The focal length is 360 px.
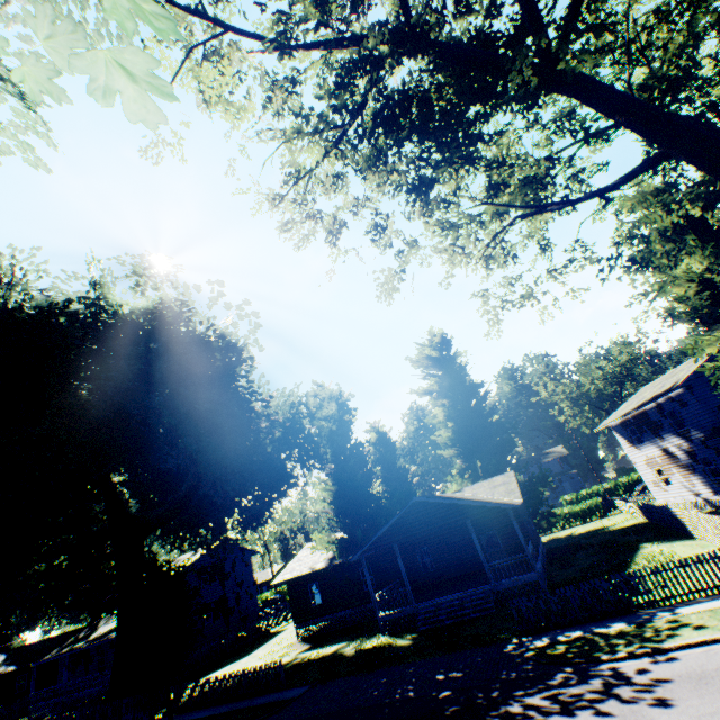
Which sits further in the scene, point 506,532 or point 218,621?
point 218,621

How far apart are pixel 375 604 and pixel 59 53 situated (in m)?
26.9

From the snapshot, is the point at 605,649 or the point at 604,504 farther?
the point at 604,504

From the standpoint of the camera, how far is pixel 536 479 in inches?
1428

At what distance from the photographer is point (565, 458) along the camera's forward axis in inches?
2862

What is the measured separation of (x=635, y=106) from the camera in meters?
4.68

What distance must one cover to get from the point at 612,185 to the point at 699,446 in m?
28.9

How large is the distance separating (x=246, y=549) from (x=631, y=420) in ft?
145

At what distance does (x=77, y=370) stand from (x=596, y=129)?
27.7 m

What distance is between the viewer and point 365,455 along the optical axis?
114 ft

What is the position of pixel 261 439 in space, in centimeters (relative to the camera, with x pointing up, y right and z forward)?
(-722, -896, 3275)

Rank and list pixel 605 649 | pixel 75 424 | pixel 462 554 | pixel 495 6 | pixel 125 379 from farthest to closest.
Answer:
1. pixel 462 554
2. pixel 125 379
3. pixel 75 424
4. pixel 605 649
5. pixel 495 6

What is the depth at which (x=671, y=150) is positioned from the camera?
4.55 meters

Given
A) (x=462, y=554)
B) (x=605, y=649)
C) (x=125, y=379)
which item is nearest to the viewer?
(x=605, y=649)

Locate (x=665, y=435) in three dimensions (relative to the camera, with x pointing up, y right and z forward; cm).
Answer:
(-581, 2339, 2756)

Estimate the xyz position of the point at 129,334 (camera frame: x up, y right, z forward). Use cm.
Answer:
(165, -1499, 2345)

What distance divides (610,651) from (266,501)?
92.3 ft

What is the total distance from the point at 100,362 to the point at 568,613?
2848cm

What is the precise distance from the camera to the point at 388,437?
4391 centimetres

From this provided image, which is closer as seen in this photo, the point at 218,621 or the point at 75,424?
the point at 75,424

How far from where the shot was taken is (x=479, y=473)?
3509 centimetres

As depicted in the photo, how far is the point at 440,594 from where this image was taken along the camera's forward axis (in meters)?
22.7

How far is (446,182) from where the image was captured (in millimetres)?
10078
